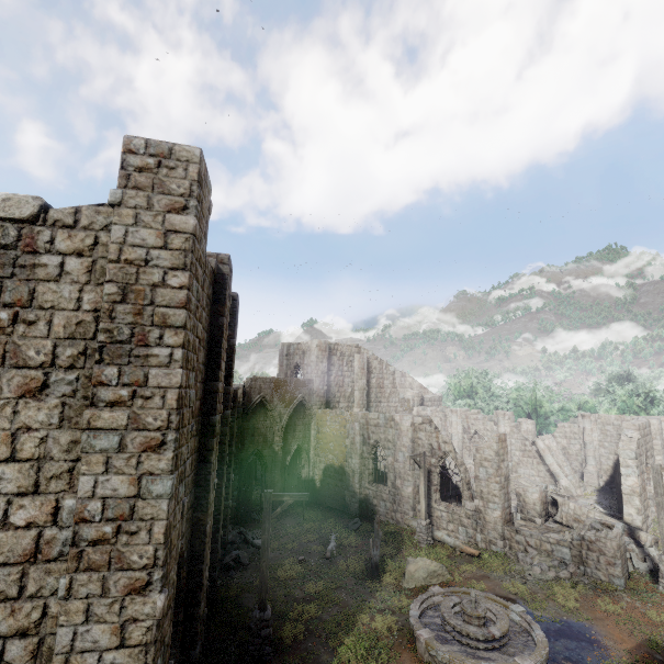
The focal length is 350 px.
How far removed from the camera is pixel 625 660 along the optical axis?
10.4 m

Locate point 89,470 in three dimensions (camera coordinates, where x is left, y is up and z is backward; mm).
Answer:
(3659, -2088, -5391)

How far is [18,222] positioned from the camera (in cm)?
589

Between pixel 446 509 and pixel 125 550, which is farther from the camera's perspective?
pixel 446 509

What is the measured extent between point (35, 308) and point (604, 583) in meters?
21.0

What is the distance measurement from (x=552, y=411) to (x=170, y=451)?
139 feet

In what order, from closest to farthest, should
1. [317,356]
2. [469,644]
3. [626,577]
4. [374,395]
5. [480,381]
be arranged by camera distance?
[469,644], [626,577], [317,356], [374,395], [480,381]

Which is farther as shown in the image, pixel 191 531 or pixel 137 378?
pixel 191 531

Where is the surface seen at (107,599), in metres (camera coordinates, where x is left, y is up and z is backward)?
(3.24, -3.86, -5.18)

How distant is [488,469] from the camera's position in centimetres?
1854

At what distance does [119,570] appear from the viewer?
17.3 feet

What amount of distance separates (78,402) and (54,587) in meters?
2.68

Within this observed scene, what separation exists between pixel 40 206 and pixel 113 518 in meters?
5.22

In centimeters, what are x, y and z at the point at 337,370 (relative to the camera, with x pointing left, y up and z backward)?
(-53, -354, -3245)

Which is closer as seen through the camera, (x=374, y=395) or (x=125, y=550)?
(x=125, y=550)

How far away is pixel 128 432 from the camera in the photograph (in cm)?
555

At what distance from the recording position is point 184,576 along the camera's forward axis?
8.93m

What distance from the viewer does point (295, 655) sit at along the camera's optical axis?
36.6 ft

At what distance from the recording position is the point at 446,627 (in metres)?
11.5

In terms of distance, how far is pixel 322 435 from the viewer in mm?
29064

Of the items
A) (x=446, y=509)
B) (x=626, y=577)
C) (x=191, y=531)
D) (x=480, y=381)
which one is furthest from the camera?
(x=480, y=381)

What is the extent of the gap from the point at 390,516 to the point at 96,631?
20962 millimetres

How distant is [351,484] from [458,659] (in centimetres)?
1594
